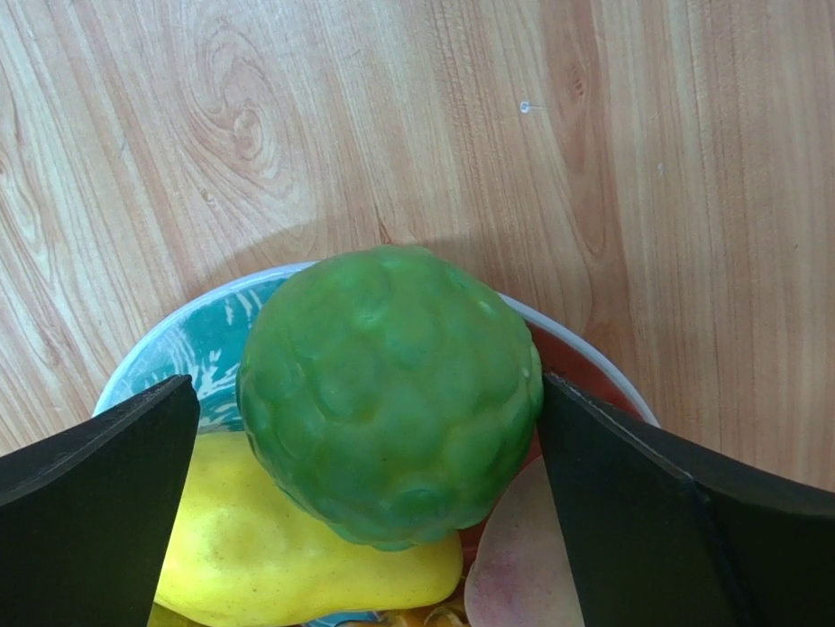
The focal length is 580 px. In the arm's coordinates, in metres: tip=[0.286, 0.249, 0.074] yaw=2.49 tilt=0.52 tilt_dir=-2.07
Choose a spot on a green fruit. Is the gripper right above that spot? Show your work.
Green fruit: pixel (389, 392)
Where the gripper would land: (363, 389)
Error right in the image ≈ 0.008 m
Error up in the image ≈ 0.014 m
Image right, in the arm's axes = (cos(yaw), sin(yaw)) = (cos(2.49), sin(2.49)) = (-0.795, 0.606)
Image up, in the arm's axes = (-sin(yaw), cos(yaw)) = (-0.606, -0.795)
Move = error right * image right + error up * image up = 0.008 * (-0.795, 0.606) + 0.014 * (-0.606, -0.795) = (-0.015, -0.006) m
Goal = tip + move = (0.286, 0.249) + (-0.015, -0.006) = (0.271, 0.243) m
Length of the move = sqrt((-0.015)^2 + (-0.006)^2) = 0.016 m
Lined up (within 0.02 m)? 0.016 < 0.02, so yes
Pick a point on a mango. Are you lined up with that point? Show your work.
Mango: pixel (285, 562)
Where the gripper would land: (363, 389)
Error right in the image ≈ -0.024 m
Error up in the image ≈ -0.053 m
Image right, in the arm's axes = (cos(yaw), sin(yaw)) = (cos(2.49), sin(2.49)) = (-0.795, 0.606)
Image up, in the arm's axes = (-sin(yaw), cos(yaw)) = (-0.606, -0.795)
Move = error right * image right + error up * image up = -0.024 * (-0.795, 0.606) + (-0.053) * (-0.606, -0.795) = (0.051, 0.028) m
Goal = tip + move = (0.286, 0.249) + (0.051, 0.028) = (0.337, 0.277) m
Length of the move = sqrt(0.051^2 + 0.028^2) = 0.058 m
Lined up (within 0.02 m)? 0.058 >= 0.02, so no
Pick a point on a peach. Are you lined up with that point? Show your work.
Peach: pixel (521, 583)
Where the gripper would land: (363, 389)
Error right in the image ≈ 0.038 m
Error up in the image ≈ -0.034 m
Image right, in the arm's axes = (cos(yaw), sin(yaw)) = (cos(2.49), sin(2.49)) = (-0.795, 0.606)
Image up, in the arm's axes = (-sin(yaw), cos(yaw)) = (-0.606, -0.795)
Move = error right * image right + error up * image up = 0.038 * (-0.795, 0.606) + (-0.034) * (-0.606, -0.795) = (-0.010, 0.050) m
Goal = tip + move = (0.286, 0.249) + (-0.010, 0.050) = (0.276, 0.299) m
Length of the move = sqrt((-0.010)^2 + 0.050^2) = 0.051 m
Lined up (within 0.02 m)? 0.051 >= 0.02, so no
